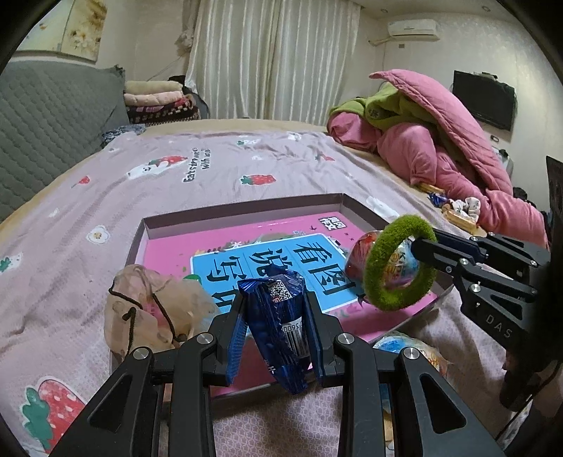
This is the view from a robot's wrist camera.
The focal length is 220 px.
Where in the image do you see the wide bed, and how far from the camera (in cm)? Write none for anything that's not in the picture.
[218, 168], 45.9 cm

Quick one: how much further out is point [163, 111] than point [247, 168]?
85.5 cm

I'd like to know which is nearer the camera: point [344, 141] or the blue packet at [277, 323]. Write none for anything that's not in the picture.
the blue packet at [277, 323]

